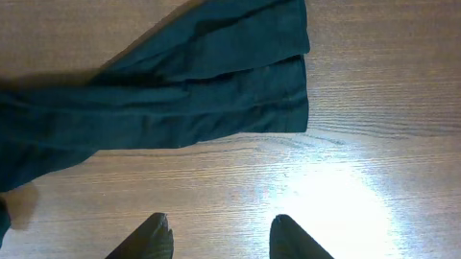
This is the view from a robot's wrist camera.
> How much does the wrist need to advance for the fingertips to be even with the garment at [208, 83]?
About 0.230 meters
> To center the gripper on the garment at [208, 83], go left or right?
Left
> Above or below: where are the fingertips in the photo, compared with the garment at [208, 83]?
Below
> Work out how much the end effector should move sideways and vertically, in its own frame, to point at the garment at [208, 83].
0.013 meters to the left, 0.031 meters down
